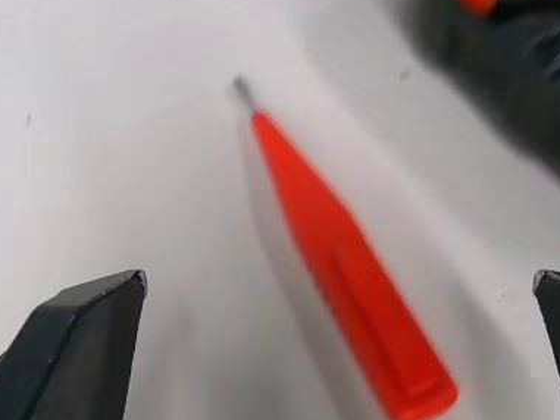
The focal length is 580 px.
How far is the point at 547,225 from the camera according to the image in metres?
0.156

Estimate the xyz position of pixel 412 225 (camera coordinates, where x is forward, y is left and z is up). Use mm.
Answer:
(158, -36, -5)

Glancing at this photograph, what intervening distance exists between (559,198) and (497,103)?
0.036 meters

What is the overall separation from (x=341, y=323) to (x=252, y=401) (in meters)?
0.029

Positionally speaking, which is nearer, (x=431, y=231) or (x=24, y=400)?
(x=24, y=400)

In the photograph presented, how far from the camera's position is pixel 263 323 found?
0.142m

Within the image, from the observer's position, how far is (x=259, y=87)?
19.3 centimetres

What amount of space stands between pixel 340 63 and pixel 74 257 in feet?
0.344

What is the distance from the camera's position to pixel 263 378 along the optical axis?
134 mm

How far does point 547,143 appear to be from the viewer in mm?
166

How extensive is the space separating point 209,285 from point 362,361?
0.144 feet

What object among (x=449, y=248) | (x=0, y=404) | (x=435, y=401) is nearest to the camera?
(x=0, y=404)

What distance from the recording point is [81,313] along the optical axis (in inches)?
3.01

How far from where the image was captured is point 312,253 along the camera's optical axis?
150mm

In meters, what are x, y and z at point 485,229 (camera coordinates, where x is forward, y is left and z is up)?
(0.156, -0.056, -0.006)

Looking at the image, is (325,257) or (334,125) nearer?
(325,257)

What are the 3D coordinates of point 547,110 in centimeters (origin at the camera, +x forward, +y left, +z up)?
(16.1, -7.4, 2.7)

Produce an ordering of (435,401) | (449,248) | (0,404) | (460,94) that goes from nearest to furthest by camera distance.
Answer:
1. (0,404)
2. (435,401)
3. (449,248)
4. (460,94)

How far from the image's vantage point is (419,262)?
151mm

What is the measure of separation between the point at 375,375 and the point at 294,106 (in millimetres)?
92

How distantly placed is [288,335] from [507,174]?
0.080 m

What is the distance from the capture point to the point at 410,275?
14.9 cm

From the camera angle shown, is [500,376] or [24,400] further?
[500,376]
